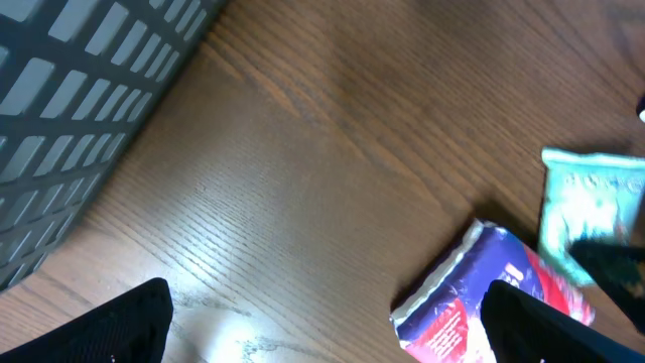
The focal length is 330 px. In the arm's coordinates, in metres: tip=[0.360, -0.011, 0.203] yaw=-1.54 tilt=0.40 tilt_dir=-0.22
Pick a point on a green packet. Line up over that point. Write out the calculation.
Green packet: pixel (595, 180)
Spot straight below the gripper: (299, 202)
Gap right in the image ~ 0.286 m
Gap up in the image ~ 0.023 m
Image right, in the arm's axes = (cos(yaw), sin(yaw)) = (cos(-1.54), sin(-1.54)) = (0.031, -1.000)
Image up, in the arm's axes = (-sin(yaw), cos(yaw)) = (1.000, 0.031)
Move = gap right * image right + gap up * image up = 0.286 * (0.031, -1.000) + 0.023 * (1.000, 0.031) = (0.032, -0.285) m
New position = tip + move = (0.360, -0.011) + (0.032, -0.285) = (0.392, -0.296) m
Length of the move = sqrt(0.032**2 + (-0.285)**2) = 0.287 m
Lined up already (within 0.02 m)? 0.287 >= 0.02, so no
